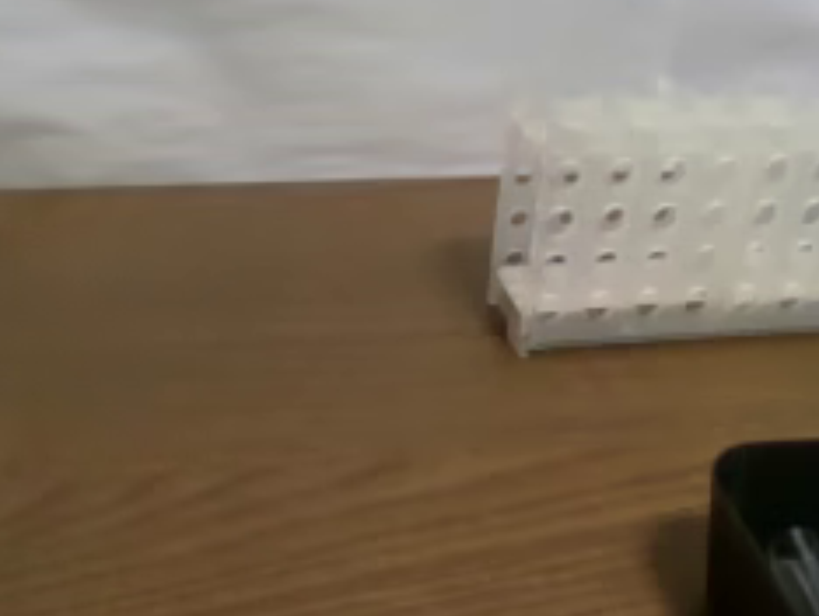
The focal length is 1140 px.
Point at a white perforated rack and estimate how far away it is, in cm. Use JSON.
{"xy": [701, 215], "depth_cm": 46.1}
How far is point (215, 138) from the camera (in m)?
0.608
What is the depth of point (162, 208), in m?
0.590
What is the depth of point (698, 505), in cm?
39.7
